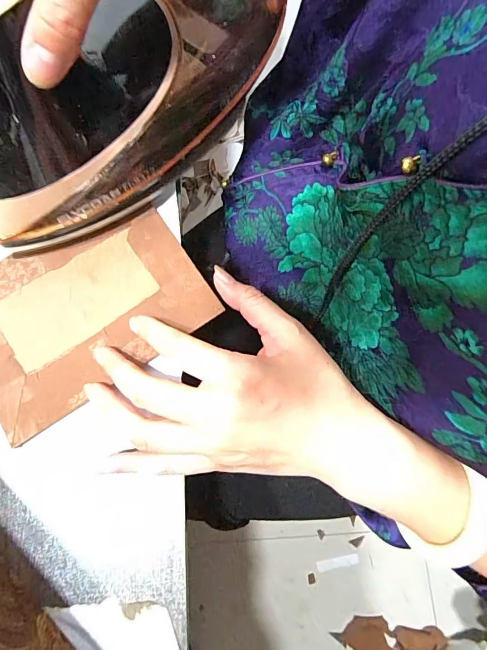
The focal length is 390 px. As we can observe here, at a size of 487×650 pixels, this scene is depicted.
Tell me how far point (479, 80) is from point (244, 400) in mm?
182

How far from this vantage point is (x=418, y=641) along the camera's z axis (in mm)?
899

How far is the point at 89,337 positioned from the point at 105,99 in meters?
0.14

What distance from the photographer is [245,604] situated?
916mm

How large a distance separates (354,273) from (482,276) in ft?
0.33

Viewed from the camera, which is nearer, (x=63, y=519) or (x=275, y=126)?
(x=63, y=519)

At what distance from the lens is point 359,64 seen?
22.6 centimetres

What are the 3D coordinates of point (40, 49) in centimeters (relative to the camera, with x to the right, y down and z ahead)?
(-8.3, -11.3, 14.9)

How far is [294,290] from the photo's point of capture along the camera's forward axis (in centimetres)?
34.8

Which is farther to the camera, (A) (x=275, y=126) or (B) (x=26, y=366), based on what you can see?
(A) (x=275, y=126)

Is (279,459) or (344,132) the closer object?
(279,459)

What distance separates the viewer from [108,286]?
0.26m

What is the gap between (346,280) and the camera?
299 millimetres

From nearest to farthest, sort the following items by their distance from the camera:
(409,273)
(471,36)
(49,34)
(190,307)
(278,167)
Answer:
(49,34), (471,36), (409,273), (190,307), (278,167)

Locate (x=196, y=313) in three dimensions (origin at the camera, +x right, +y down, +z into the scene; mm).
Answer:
(-32, -9, 263)

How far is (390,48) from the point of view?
214 mm

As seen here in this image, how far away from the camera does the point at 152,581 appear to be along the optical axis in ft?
0.77

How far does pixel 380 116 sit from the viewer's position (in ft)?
0.74

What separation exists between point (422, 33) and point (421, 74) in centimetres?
2.6

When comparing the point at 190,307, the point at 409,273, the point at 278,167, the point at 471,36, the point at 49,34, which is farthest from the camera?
the point at 278,167

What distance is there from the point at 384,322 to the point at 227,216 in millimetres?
161

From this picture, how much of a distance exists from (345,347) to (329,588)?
2.817ft

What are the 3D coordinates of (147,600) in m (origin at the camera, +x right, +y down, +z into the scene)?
(-0.055, 0.155, 0.233)
